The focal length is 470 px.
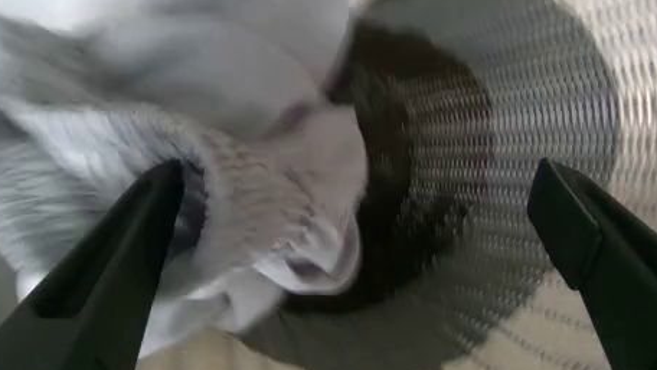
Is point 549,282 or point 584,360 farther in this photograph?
point 549,282

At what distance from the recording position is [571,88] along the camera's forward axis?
49.0cm

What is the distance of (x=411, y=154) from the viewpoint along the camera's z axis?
2.236ft

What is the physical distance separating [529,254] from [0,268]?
0.587 meters

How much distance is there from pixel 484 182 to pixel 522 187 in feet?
0.185

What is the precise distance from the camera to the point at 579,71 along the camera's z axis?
1.537ft

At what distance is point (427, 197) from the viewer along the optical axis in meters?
0.654

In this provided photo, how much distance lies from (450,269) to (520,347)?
15.9 cm

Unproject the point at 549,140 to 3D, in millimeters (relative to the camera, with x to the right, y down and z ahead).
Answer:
(251, -51, 531)

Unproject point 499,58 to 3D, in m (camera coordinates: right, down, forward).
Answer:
(0.186, -0.138, 0.510)

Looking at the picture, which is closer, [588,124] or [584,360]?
[584,360]

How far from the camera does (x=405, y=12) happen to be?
0.464 metres

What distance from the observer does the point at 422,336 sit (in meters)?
0.453

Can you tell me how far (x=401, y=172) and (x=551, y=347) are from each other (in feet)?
1.176

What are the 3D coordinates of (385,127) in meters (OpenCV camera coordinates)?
(0.081, -0.083, 0.675)

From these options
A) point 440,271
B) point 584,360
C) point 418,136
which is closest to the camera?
point 584,360

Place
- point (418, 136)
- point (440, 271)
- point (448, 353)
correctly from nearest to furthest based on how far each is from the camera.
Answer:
point (448, 353), point (440, 271), point (418, 136)

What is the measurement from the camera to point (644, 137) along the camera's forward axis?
45.2 centimetres

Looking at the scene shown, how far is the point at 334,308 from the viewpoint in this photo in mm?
537

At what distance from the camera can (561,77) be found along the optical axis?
1.599 ft

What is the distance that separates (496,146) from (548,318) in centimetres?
25.5

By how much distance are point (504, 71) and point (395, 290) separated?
281mm

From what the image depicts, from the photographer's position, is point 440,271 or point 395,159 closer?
point 440,271
